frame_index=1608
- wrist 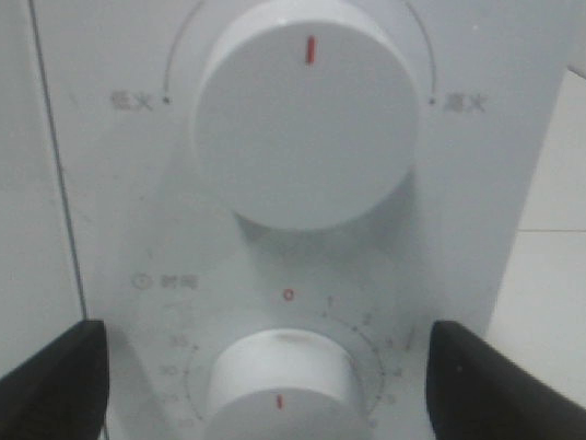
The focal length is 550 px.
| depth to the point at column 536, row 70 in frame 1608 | 101 mm |
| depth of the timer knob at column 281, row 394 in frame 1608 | 116 mm |
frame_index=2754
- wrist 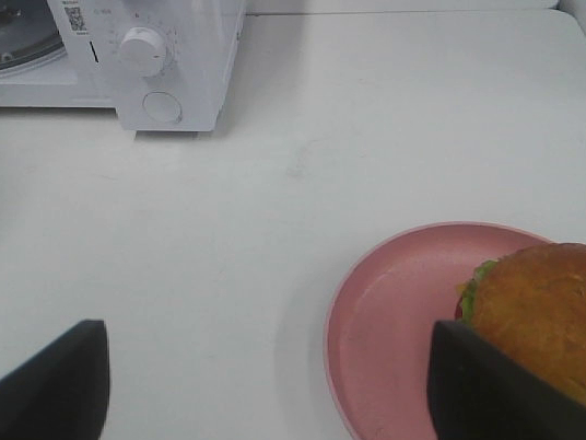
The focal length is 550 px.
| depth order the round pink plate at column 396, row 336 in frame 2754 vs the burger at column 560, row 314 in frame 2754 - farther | the round pink plate |
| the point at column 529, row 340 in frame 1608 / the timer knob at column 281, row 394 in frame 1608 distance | 247 mm |
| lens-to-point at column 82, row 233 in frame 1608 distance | 113 mm |
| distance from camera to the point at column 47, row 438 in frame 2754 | 86 mm |
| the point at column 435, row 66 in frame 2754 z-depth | 609 mm |
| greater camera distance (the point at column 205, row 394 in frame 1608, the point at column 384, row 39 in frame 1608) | the point at column 205, row 394 in frame 1608 |
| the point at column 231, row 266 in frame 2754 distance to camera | 437 mm |
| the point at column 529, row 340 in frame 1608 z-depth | 319 mm |
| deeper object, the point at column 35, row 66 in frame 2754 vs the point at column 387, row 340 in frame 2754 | the point at column 35, row 66 in frame 2754 |
